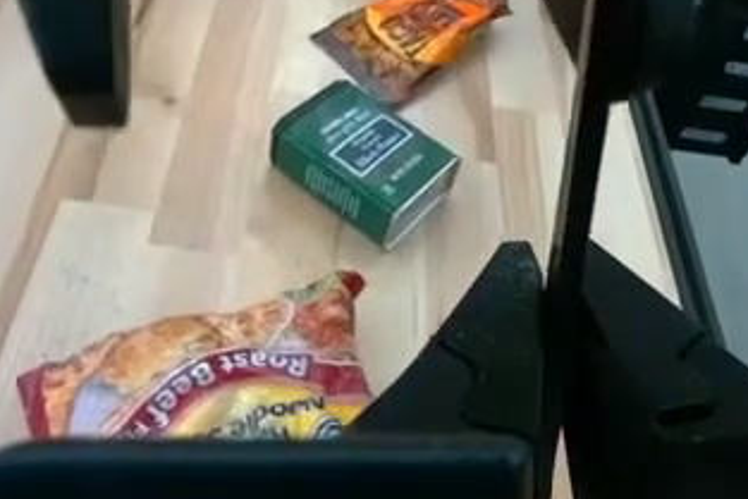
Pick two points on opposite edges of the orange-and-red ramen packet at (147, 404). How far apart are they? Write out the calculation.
Actual size: about 12.3 cm
Opposite edges: (33, 435), (354, 349)
Apparent size = sqrt((354 - 33)^2 + (435 - 349)^2) = 332 px
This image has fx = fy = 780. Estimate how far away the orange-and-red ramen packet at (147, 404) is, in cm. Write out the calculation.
Depth = focal length * actual size / apparent size = 780 * 12.3 / 332 = 28.9 cm
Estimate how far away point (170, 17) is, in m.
0.468
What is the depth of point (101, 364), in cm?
30.0
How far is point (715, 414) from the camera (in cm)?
6.0
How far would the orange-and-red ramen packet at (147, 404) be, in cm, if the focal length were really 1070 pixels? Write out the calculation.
Depth = focal length * actual size / apparent size = 1070 * 12.3 / 332 = 39.6 cm
